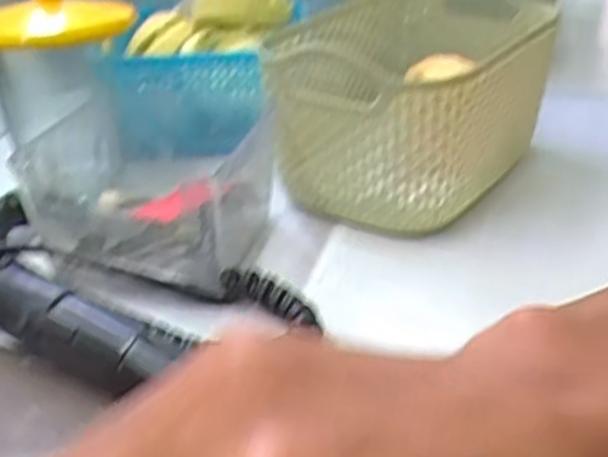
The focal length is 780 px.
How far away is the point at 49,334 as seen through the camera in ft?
0.923

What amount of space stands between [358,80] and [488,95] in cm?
6.7

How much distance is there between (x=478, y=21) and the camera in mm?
528

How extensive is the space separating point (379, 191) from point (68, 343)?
0.524 feet

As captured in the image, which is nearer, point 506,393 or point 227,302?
point 506,393

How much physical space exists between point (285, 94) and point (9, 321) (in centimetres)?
15.9

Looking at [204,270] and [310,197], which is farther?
[310,197]

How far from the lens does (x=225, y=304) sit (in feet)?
1.077

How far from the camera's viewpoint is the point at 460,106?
1.109ft

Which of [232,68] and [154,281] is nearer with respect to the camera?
[154,281]

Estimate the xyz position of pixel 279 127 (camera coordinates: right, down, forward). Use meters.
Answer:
(-0.012, -0.049, 0.379)

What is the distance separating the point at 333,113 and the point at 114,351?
0.151m

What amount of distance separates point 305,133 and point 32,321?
156 millimetres

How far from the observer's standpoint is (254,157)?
38.1 cm

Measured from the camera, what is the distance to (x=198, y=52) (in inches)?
18.19

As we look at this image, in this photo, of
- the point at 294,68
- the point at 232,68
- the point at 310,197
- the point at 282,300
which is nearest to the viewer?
the point at 282,300

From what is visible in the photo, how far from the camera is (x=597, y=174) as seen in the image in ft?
1.571

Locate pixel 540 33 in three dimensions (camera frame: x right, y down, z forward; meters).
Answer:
(0.119, -0.098, 0.394)

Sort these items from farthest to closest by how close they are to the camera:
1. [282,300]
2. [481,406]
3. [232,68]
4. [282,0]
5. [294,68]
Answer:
[282,0]
[232,68]
[294,68]
[282,300]
[481,406]

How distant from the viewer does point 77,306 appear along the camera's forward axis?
29.1 centimetres

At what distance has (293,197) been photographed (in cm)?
40.1

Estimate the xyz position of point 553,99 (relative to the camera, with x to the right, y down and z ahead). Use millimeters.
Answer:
(159, -82, 501)

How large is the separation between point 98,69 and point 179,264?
0.144m
